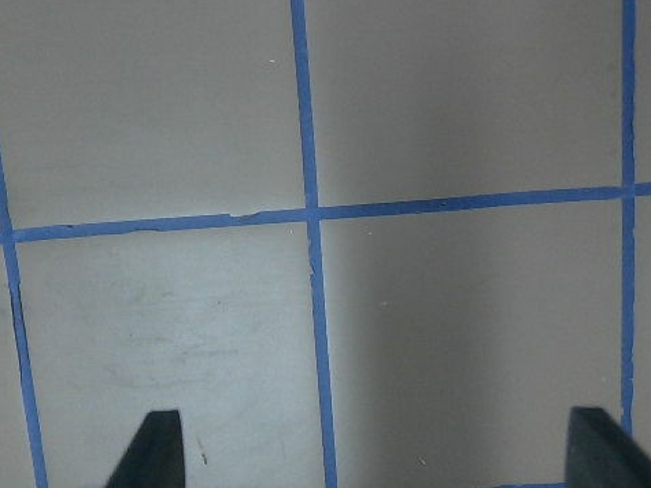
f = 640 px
| nearer to lens (pixel [585, 421] / pixel [620, 258]) | Pixel [585, 421] |
| pixel [472, 385] depth beyond pixel [176, 455] | 15.0 in |
| 3D dist pixel [585, 421] to pixel [126, 81] | 17.7 in |
| dist pixel [620, 258] to pixel [439, 446] | 8.2 in |
| dist pixel [472, 385] to pixel [252, 18] | 13.2 in |
| camera depth of pixel [252, 18] | 19.2 in |
